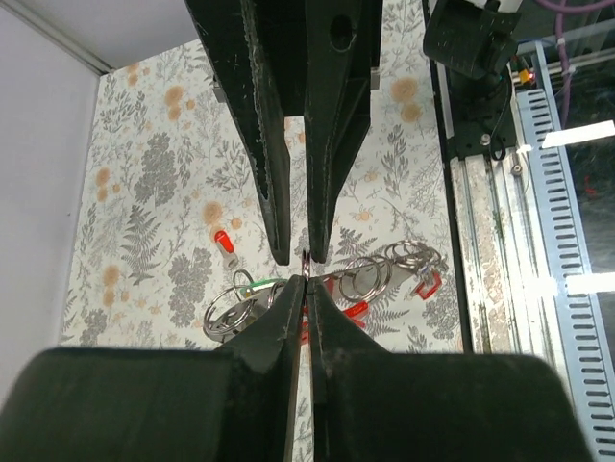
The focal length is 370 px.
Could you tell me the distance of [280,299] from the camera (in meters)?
0.11

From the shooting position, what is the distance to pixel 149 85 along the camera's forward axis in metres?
0.77

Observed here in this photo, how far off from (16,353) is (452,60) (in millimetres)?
815

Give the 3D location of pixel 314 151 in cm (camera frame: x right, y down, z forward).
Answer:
(0.2, -2.9, 12.9)

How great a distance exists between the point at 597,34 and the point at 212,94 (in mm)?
582

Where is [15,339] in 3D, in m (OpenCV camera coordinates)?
(-0.517, 0.181, 0.649)

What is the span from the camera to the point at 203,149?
66.4 centimetres

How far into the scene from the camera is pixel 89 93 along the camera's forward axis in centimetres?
84.0

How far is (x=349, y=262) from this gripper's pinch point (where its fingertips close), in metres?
0.36

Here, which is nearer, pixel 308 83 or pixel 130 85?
pixel 308 83

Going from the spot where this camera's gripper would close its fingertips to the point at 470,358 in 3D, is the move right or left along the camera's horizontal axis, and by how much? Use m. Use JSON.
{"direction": "right", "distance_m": 0.019}

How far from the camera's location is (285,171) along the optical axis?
0.15 metres

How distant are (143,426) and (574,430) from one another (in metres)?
0.04

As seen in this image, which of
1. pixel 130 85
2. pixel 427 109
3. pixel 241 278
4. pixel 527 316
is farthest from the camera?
pixel 130 85

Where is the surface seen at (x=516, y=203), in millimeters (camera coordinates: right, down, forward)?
(248, -39, 446)

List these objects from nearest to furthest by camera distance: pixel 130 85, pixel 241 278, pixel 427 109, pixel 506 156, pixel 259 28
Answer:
pixel 259 28
pixel 506 156
pixel 427 109
pixel 241 278
pixel 130 85

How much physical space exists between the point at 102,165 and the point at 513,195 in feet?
2.47

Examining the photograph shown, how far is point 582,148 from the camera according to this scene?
1.415ft

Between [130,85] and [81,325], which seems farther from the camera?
[130,85]

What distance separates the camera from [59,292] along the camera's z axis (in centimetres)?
72.2

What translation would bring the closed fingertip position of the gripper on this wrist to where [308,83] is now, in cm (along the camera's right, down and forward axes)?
(0.4, -6.8, -2.8)

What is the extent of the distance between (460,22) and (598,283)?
0.31 metres

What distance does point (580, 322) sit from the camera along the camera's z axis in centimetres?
39.3

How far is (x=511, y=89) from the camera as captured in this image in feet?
1.53

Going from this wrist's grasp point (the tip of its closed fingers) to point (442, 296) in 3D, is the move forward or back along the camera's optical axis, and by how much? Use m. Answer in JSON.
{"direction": "forward", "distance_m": 0.304}

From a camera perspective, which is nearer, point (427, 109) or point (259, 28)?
point (259, 28)

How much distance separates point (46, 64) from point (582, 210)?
971 mm
